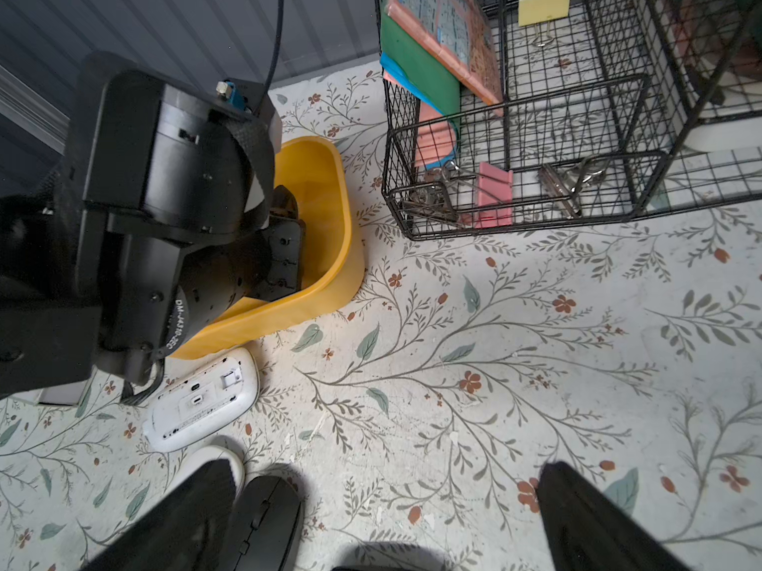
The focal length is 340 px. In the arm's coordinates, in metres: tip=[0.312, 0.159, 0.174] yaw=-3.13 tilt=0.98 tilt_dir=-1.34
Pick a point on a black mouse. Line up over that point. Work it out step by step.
Black mouse: pixel (258, 553)
Going straight down, the gripper lands at: (462, 476)
Error right in the image ≈ -0.140 m
Error up in the image ≈ -0.045 m
Image right, in the arm's axes = (cos(yaw), sin(yaw)) = (cos(-3.13), sin(-3.13)) = (-1.000, -0.012)
Image up, in the arm's axes = (-sin(yaw), cos(yaw)) = (0.012, -1.000)
Move = error right * image right + error up * image up = -0.140 * (-1.000, -0.012) + (-0.045) * (0.012, -1.000) = (0.139, 0.047) m
Target = tip + move = (0.312, 0.159) + (0.139, 0.047) = (0.451, 0.206) m
Distance to move = sqrt(0.139^2 + 0.047^2) = 0.147 m
Lined up before moving (within 0.02 m)? 0.147 >= 0.02, so no
